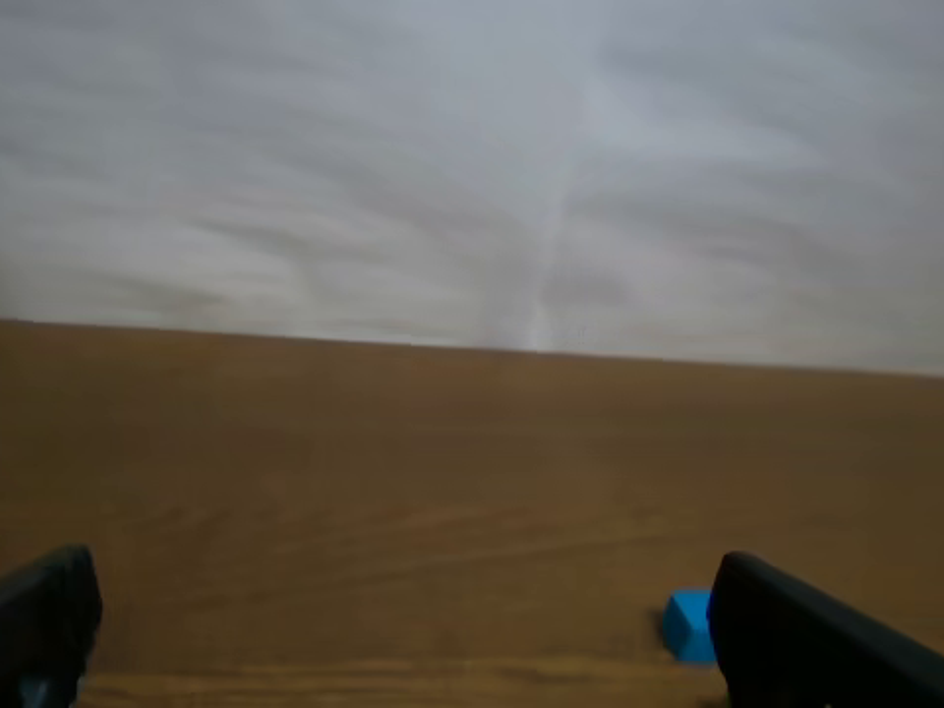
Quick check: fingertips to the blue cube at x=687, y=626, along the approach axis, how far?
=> About 0.183 metres
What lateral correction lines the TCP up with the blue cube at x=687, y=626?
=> Right by 0.147 metres
